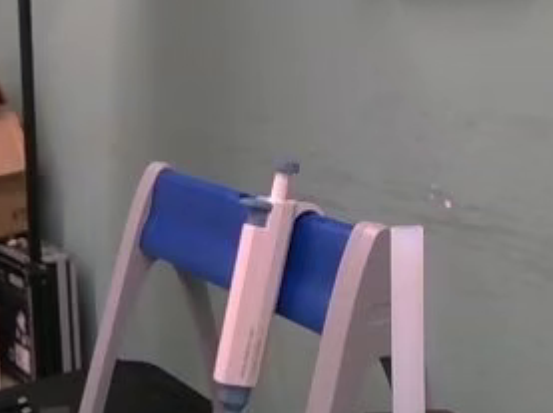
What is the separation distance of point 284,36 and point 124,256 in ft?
1.754

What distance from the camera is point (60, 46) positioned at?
177.5 cm

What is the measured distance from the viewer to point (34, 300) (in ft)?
4.153

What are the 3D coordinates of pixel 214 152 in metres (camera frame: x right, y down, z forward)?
(-0.099, -0.090, 1.306)

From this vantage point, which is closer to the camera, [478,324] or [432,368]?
[478,324]

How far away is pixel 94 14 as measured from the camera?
1614 millimetres

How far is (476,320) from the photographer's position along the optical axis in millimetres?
887

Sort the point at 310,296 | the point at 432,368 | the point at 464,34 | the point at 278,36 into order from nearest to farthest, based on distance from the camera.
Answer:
the point at 310,296 → the point at 464,34 → the point at 432,368 → the point at 278,36

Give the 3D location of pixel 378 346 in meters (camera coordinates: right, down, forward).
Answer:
(0.061, 0.083, 0.472)

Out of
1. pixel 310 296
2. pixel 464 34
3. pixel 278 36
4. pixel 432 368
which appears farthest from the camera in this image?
pixel 278 36

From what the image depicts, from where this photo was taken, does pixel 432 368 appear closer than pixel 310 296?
No

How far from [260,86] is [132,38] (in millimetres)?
424

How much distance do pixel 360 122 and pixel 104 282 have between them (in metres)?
0.895

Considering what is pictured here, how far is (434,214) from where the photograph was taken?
92.0 centimetres

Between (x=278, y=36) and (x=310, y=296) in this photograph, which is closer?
(x=310, y=296)

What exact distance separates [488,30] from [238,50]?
485 millimetres

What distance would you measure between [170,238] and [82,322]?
1.283 meters

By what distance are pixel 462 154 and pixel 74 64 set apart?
109.4cm

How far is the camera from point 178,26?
135.1 cm

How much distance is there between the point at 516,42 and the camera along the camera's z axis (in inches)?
31.27

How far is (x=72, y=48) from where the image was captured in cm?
172.6

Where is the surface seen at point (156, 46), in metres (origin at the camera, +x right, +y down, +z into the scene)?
(-0.213, -0.288, 1.425)

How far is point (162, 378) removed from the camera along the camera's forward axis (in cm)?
92.3
